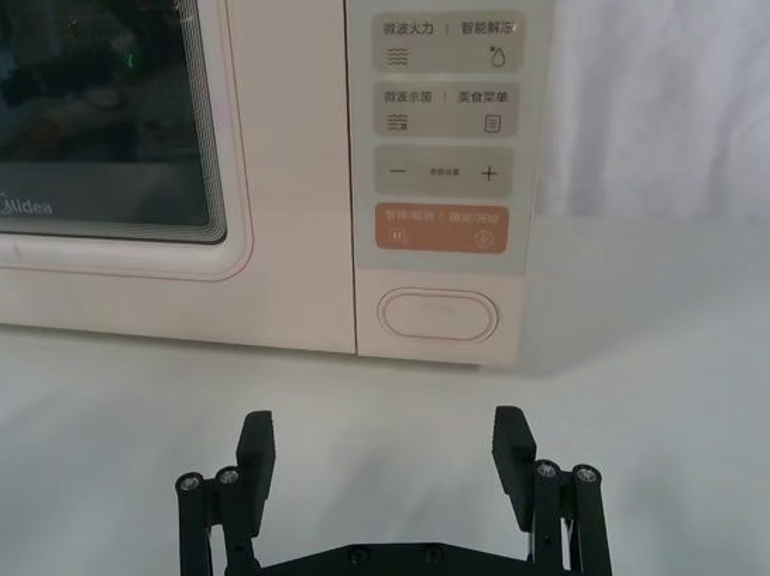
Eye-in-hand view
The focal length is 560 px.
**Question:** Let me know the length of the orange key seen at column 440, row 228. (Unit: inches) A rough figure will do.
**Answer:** 2

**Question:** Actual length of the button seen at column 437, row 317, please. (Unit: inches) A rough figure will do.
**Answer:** 2

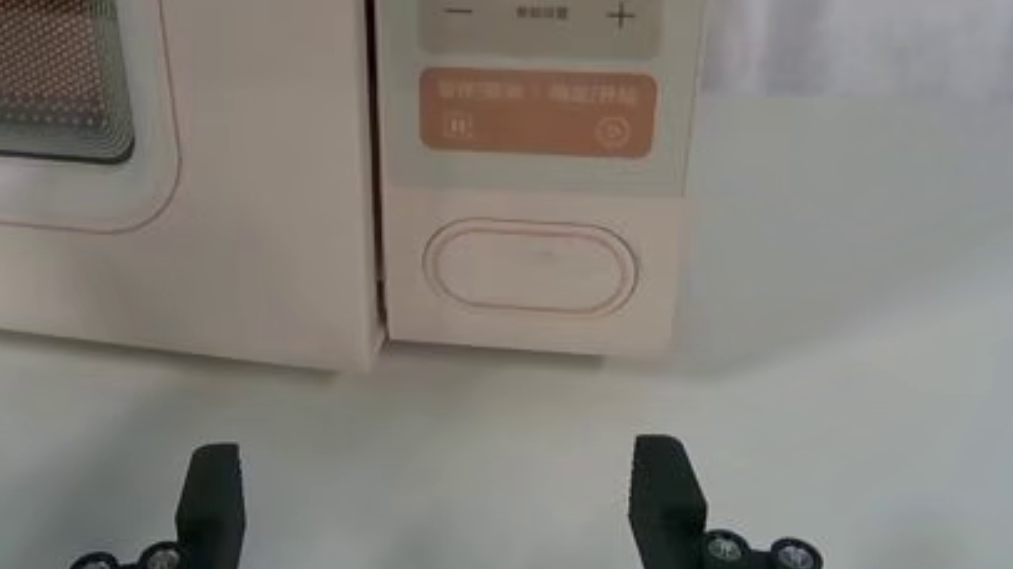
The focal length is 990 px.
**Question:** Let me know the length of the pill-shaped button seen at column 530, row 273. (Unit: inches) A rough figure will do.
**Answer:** 2

